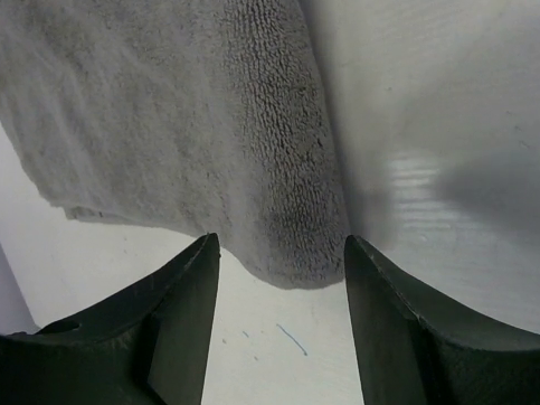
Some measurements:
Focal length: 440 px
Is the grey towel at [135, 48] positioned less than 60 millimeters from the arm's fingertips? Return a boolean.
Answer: false
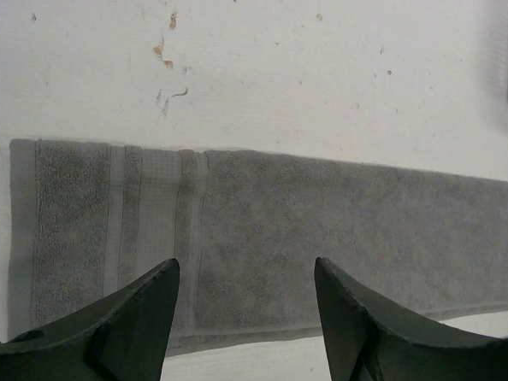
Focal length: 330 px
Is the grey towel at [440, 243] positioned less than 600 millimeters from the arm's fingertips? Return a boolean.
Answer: true
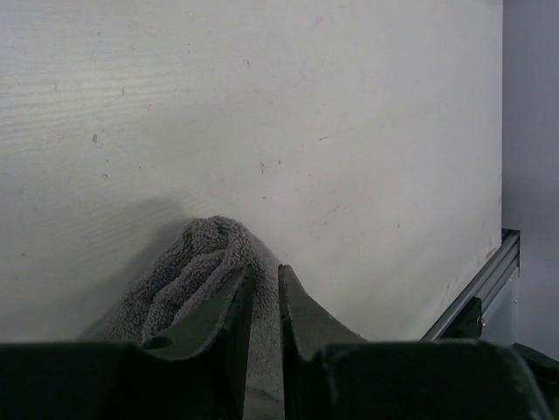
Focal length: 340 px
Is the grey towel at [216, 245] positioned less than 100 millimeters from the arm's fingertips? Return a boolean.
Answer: true
